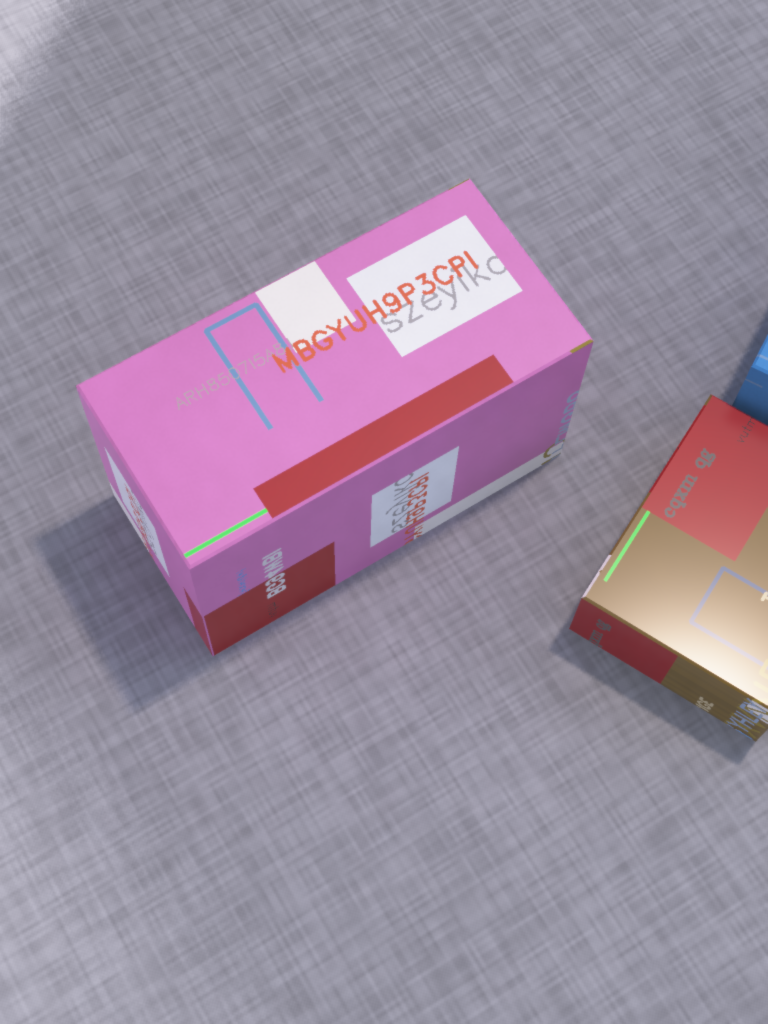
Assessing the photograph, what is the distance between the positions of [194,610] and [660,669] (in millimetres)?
145

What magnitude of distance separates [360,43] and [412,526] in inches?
7.97

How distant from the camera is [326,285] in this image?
0.464 m

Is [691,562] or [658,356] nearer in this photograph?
[691,562]

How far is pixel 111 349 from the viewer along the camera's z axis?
0.545 meters

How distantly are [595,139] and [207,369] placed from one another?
0.206 meters

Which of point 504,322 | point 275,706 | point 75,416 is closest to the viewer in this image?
point 504,322

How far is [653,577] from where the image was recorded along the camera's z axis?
483 mm

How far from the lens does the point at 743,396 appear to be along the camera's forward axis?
507 mm

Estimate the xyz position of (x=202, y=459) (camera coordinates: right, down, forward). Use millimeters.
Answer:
(-51, -15, 442)

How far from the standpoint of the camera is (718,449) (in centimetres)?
50.0

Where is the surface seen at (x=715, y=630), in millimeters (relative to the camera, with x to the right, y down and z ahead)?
(100, 36, 477)

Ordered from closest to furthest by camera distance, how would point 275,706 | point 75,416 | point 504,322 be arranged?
1. point 504,322
2. point 275,706
3. point 75,416

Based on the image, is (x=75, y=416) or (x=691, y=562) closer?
(x=691, y=562)

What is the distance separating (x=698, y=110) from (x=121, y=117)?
21.3cm

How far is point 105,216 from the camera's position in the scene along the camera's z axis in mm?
565

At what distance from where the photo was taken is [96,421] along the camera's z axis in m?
0.449

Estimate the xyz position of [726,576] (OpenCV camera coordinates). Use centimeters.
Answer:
(10.4, 2.0, 48.4)

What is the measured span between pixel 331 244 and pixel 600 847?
0.751 feet

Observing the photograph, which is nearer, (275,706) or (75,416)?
(275,706)

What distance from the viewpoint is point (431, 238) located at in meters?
0.471

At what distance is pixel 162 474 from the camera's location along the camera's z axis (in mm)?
440

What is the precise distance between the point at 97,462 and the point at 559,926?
211mm
